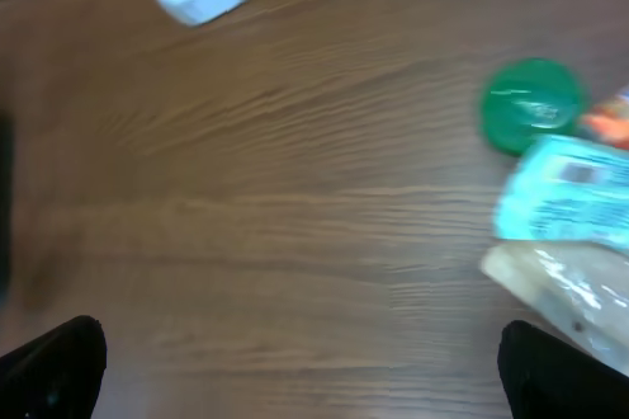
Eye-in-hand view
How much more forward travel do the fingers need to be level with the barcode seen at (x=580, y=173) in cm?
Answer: 15.2 centimeters
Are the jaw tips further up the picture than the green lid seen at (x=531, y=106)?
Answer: no
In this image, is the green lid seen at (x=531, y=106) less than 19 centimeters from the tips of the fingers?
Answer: no
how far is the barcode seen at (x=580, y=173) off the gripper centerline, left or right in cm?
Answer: 16.2 centimeters to the right
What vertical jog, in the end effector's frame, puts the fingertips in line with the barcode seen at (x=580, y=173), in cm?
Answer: 2.1 centimeters down
